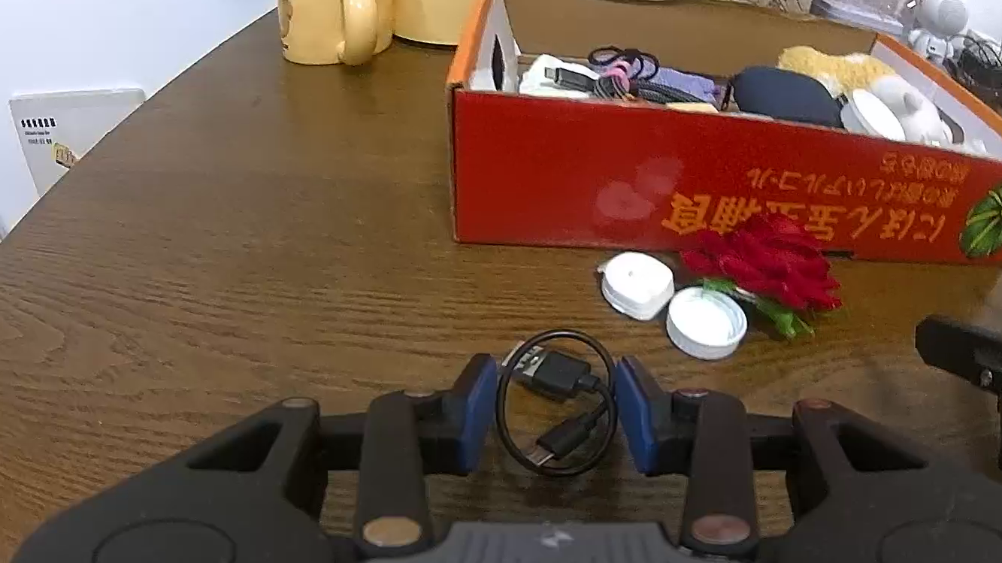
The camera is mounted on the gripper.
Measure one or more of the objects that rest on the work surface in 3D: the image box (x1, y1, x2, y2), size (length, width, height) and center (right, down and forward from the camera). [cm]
- black USB connector: [513, 346, 591, 402]; [2.2, 1.2, 1.9]; [1.6, 3.3, 17.5] cm

